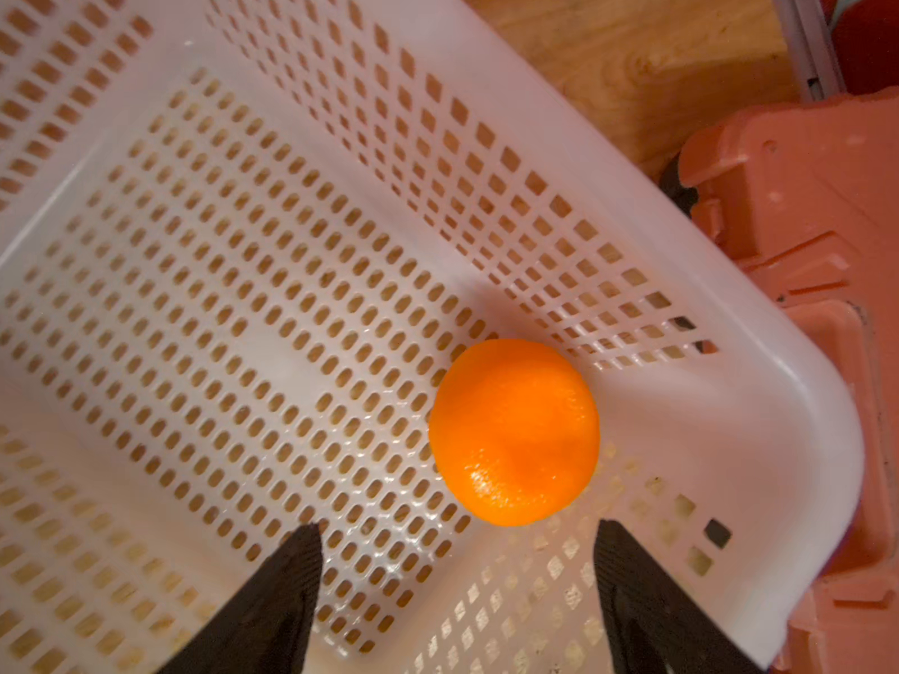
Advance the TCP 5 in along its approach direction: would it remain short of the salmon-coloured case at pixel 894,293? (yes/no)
No

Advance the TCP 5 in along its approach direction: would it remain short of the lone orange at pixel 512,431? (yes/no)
No

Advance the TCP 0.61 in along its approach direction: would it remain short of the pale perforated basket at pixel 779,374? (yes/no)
Yes

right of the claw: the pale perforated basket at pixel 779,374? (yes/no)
Yes

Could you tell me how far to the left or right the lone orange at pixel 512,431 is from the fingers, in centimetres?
2.1 cm to the right

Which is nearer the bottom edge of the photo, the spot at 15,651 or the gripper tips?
The spot at 15,651

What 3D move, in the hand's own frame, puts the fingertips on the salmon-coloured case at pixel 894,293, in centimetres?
18.8 cm to the right; 2.7 cm up; 9.2 cm forward

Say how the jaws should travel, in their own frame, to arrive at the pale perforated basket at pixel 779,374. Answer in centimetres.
9.4 cm to the right; 2.7 cm up; 3.2 cm forward

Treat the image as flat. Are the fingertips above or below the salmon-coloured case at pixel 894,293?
Below

